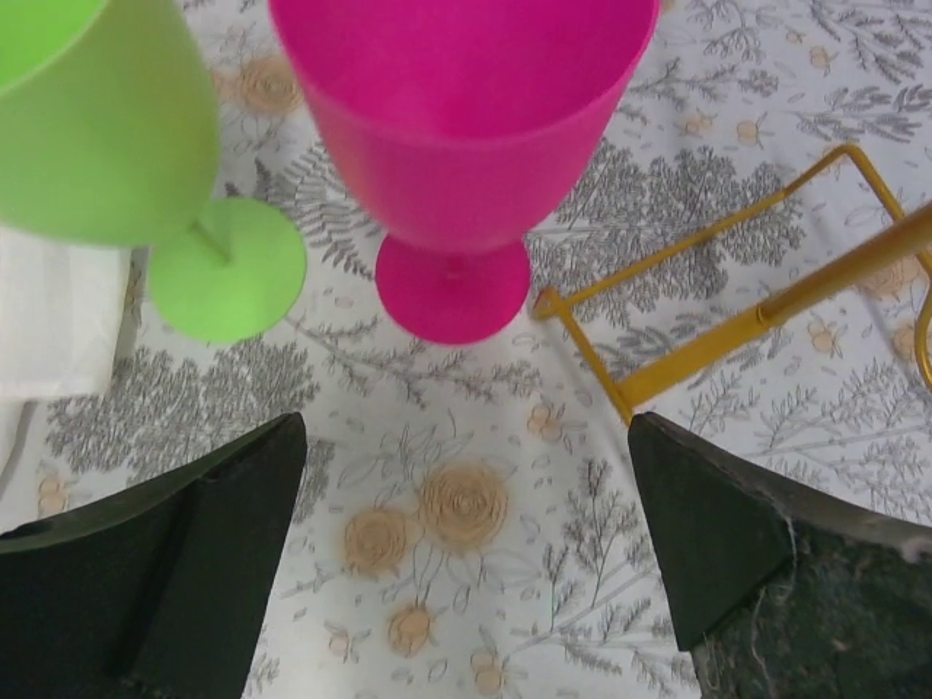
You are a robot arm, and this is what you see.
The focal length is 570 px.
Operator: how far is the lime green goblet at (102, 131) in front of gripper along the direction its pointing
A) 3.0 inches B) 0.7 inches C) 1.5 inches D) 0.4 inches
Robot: C) 1.5 inches
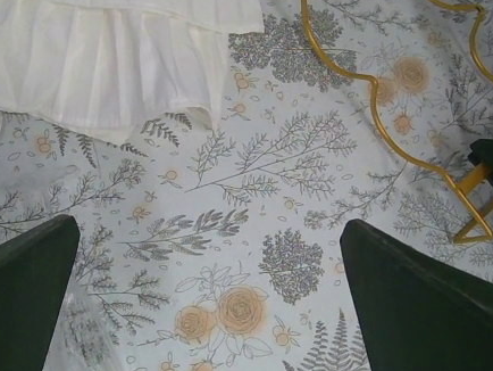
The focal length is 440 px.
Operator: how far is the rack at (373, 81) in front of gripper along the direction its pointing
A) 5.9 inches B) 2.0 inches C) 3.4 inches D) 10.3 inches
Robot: D) 10.3 inches
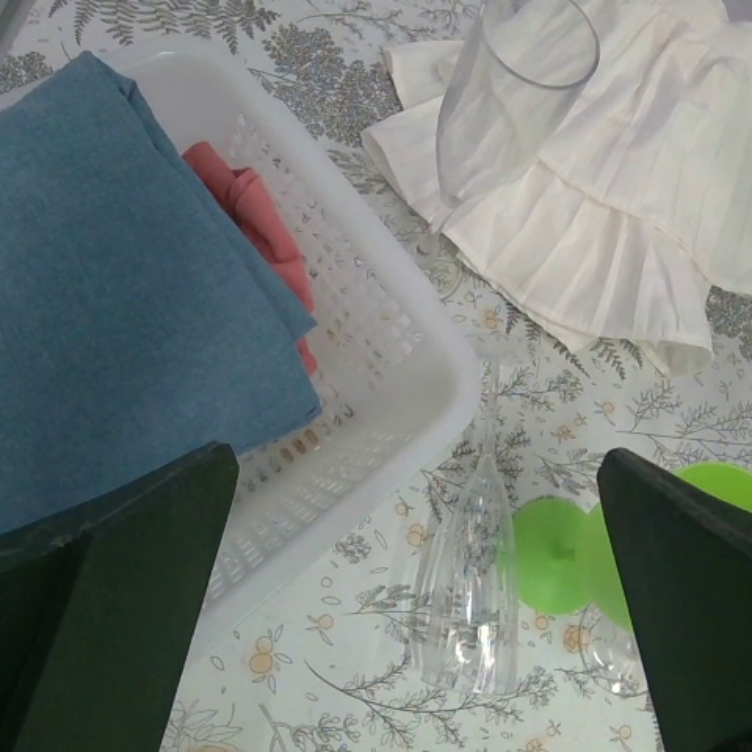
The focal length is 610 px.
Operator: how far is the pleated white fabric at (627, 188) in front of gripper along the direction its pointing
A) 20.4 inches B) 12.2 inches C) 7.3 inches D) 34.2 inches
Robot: B) 12.2 inches
